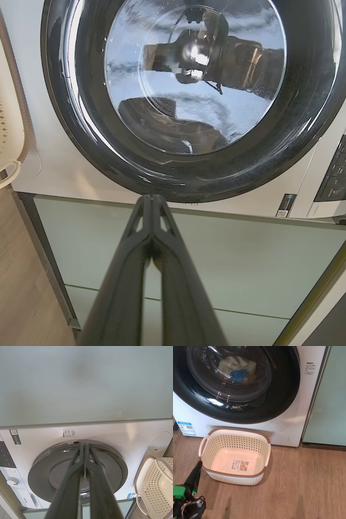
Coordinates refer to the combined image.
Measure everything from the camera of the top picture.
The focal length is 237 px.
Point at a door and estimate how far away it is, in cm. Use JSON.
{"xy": [200, 184], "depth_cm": 45.9}
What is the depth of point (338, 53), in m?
0.314
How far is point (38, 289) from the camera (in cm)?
83.4
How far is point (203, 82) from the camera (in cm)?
41.7
